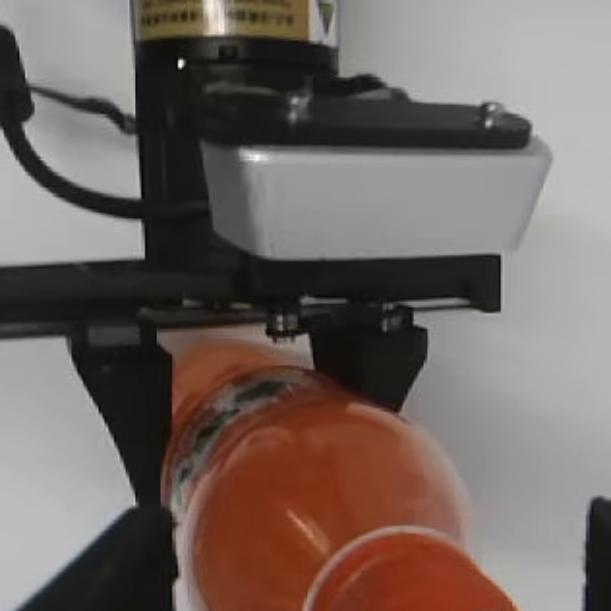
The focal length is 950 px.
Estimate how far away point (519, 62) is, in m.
0.376
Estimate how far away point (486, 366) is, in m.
0.386
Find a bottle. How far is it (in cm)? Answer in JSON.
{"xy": [335, 581], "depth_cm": 13.9}
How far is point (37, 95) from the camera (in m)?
0.326
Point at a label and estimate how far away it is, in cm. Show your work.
Location: (180, 4)
Edge pixels: (133, 3), (336, 10)
Span in the image = sqrt((336 - 133)^2 + (10 - 3)^2) = 203 px
Actual span ≈ 5.2 cm
Distance from the camera = focal length * actual span / span in the image = 950 * 5.2 / 203 = 24.3 cm
